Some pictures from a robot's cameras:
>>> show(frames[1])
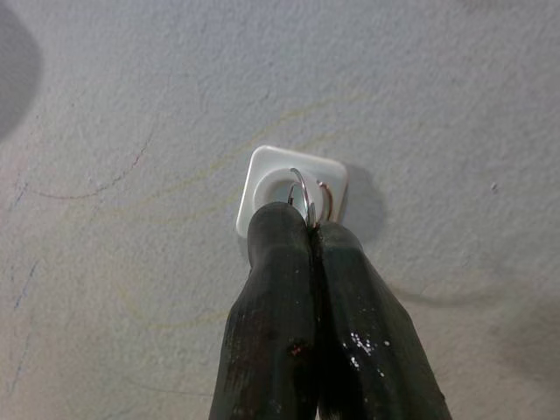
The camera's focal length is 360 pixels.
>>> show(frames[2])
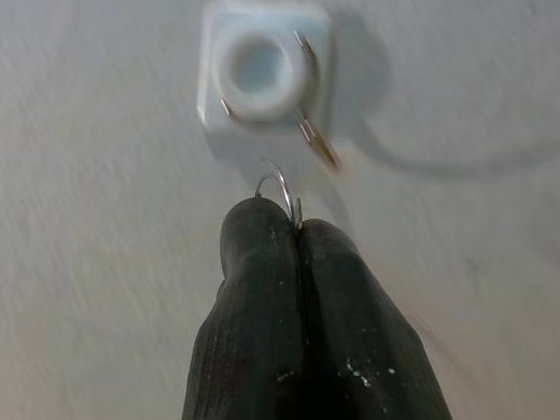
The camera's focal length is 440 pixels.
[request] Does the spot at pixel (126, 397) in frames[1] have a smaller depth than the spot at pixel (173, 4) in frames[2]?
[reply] no
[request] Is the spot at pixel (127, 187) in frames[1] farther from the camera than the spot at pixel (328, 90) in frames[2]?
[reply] yes
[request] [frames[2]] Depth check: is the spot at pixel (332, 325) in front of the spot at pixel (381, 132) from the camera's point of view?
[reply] yes
